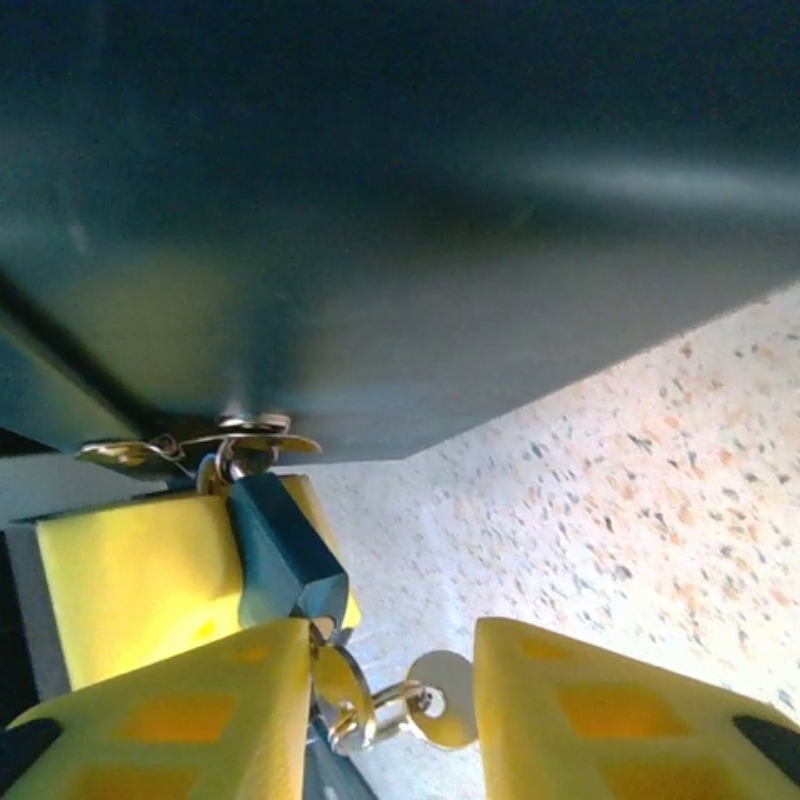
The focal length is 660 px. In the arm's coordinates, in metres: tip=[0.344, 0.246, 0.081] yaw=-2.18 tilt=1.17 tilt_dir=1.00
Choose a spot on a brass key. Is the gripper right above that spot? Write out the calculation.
Brass key: at (342, 675)
Going straight down, the gripper lands at: (749, 520)
Offset right in the image ≈ 0.000 m
Offset up in the image ≈ -0.003 m
Image right, in the arm's axes = (cos(yaw), sin(yaw)) = (cos(-2.18), sin(-2.18)) = (-0.572, -0.820)
Image up, in the arm's axes = (-sin(yaw), cos(yaw)) = (0.820, -0.572)
Move = offset right · image right + offset up · image up = 0.000 · (-0.572, -0.820) + (-0.003) · (0.820, -0.572) = (-0.002, 0.002) m
New position = tip + move = (0.344, 0.246) + (-0.002, 0.002) = (0.342, 0.248) m
Length of the move = √((-0.002)² + 0.002²) = 0.003 m
Lined up (within 0.02 m)? 0.003 < 0.02, so yes
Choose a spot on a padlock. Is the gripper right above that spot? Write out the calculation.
Padlock: at (282, 547)
Going straight down, the gripper lands at: (749, 520)
Offset right in the image ≈ -0.012 m
Offset up in the image ≈ 0.014 m (measured in the arm's xy plane; from this camera angle, the point appears below the landing spot)
Image right, in the arm's axes = (cos(yaw), sin(yaw)) = (cos(-2.18), sin(-2.18)) = (-0.572, -0.820)
Image up, in the arm's axes = (-sin(yaw), cos(yaw)) = (0.820, -0.572)
Move = offset right · image right + offset up · image up = -0.012 · (-0.572, -0.820) + 0.014 · (0.820, -0.572) = (0.018, 0.002) m
New position = tip + move = (0.344, 0.246) + (0.018, 0.002) = (0.362, 0.248) m
Length of the move = √(0.018² + 0.002²) = 0.018 m
Lined up (within 0.02 m)? 0.018 < 0.02, so yes
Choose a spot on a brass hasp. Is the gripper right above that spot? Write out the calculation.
Brass hasp: at (237, 444)
Going straight down, the gripper lands at: (749, 520)
Offset right in the image ≈ -0.031 m
Offset up in the image ≈ 0.020 m
Image right, in the arm's axes = (cos(yaw), sin(yaw)) = (cos(-2.18), sin(-2.18)) = (-0.572, -0.820)
Image up, in the arm's axes = (-sin(yaw), cos(yaw)) = (0.820, -0.572)
Move = offset right · image right + offset up · image up = -0.031 · (-0.572, -0.820) + 0.020 · (0.820, -0.572) = (0.034, 0.014) m
New position = tip + move = (0.344, 0.246) + (0.034, 0.014) = (0.378, 0.260) m
Length of the move = √(0.034² + 0.014²) = 0.037 m
Lined up (within 0.02 m)? 0.037 ≥ 0.02, so no
